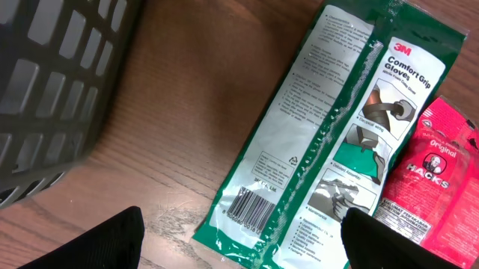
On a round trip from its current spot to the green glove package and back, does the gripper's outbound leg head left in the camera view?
No
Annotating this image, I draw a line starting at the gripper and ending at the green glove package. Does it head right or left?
Right
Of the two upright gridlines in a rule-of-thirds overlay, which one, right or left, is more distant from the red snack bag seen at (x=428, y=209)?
Left
